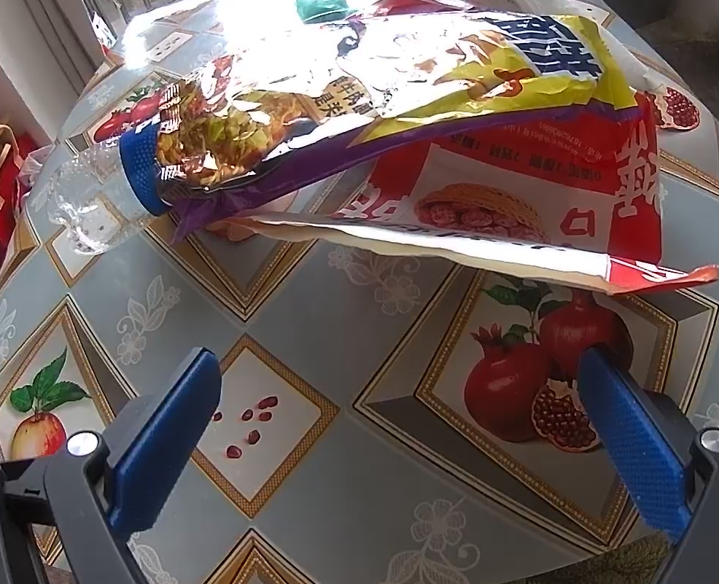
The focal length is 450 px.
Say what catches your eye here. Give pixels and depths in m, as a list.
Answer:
- yellow snack bag [399,92]: 0.145 m
- bench [326,289]: 0.238 m

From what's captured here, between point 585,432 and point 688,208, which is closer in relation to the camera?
point 585,432

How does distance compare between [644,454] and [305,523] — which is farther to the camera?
[305,523]

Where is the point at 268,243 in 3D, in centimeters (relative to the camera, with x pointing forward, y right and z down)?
(26.2, -5.4, -2.8)

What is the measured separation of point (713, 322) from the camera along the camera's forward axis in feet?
0.566

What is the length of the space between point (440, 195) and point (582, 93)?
0.109m

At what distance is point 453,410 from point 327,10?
10.96 inches

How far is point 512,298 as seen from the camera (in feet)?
0.692

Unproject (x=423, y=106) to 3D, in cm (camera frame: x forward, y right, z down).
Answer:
(14.0, 2.1, -6.2)

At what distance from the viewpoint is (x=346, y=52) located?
16.3 centimetres

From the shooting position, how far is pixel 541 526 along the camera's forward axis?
0.156 m

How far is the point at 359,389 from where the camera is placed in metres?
0.207

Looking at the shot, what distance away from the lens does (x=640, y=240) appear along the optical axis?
191mm

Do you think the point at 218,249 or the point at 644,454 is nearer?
the point at 644,454

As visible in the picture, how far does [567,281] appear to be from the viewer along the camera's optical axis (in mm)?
97

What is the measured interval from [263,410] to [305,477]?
40mm

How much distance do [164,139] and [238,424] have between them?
0.447 feet

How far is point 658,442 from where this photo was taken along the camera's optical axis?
0.069m
